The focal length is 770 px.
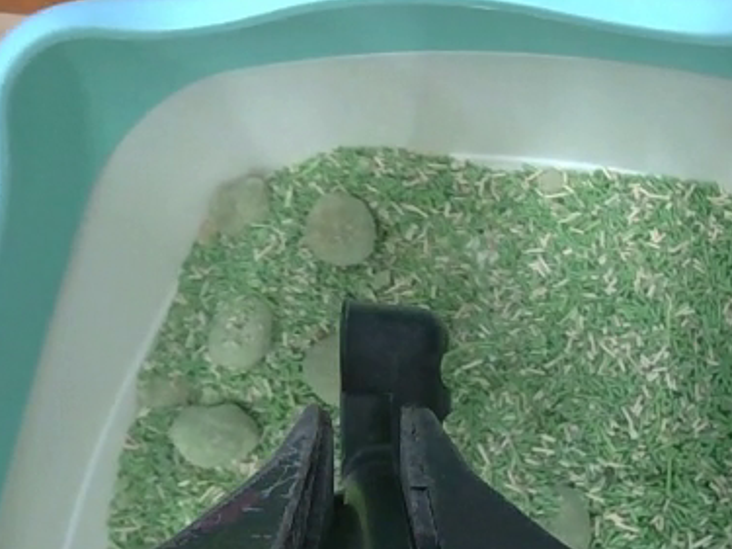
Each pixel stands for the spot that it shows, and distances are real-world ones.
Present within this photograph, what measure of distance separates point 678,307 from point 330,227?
0.153 meters

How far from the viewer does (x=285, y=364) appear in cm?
35.3

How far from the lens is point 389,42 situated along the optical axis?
270mm

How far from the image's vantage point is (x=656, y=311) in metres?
0.302

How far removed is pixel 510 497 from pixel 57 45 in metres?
0.224

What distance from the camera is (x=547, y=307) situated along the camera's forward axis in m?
0.324

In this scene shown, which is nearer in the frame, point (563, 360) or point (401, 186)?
point (563, 360)

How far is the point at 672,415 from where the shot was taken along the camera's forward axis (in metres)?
0.292

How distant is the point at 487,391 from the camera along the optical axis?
1.063ft

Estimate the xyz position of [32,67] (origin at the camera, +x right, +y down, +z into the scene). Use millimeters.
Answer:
(-101, -62, 238)

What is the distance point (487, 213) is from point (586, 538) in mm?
148

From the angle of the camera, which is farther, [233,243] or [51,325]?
[233,243]

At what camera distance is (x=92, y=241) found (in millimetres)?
328

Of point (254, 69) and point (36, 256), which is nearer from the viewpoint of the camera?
point (36, 256)

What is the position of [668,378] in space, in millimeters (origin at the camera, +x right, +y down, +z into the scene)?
(118, 40, 293)

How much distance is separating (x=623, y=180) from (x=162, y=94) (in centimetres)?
19.5

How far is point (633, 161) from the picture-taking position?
317mm

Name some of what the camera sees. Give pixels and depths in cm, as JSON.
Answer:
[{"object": "clumps", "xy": [340, 227], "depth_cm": 34.9}]
